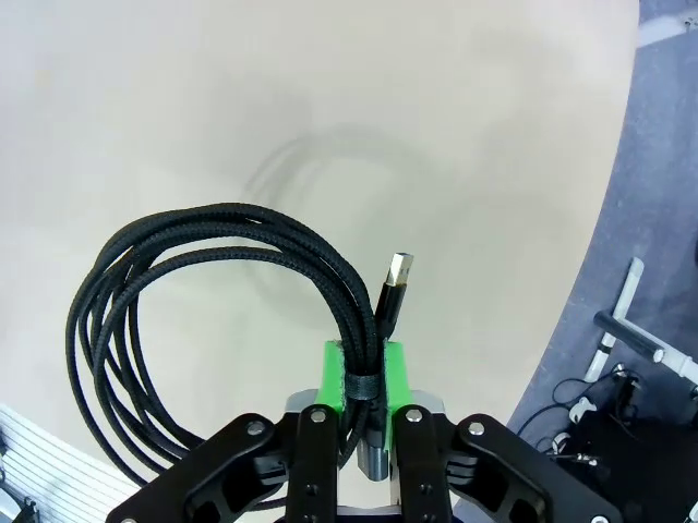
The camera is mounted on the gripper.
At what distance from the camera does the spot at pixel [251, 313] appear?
The depth is 27.5 cm.
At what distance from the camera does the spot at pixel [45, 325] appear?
The depth is 27.2 cm.
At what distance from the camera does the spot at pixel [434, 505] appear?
The depth is 7.3 cm.
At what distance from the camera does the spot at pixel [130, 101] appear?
The depth is 23.7 cm.
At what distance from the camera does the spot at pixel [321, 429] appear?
The depth is 9.6 cm.
